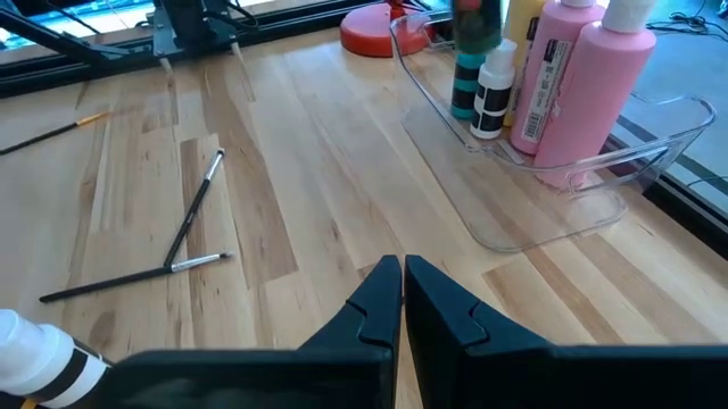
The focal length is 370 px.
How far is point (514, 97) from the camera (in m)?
0.381
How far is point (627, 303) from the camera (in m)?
0.274
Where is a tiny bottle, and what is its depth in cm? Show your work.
Pixel: (496, 75)
Endpoints: (484, 137), (504, 38)
Span in the image = sqrt((504 - 484)^2 + (137 - 38)^2) = 101 px
Actual span: about 10.3 cm
Depth = focal length * actual span / span in the image = 370 * 10.3 / 101 = 37.7 cm
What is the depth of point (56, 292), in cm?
30.5
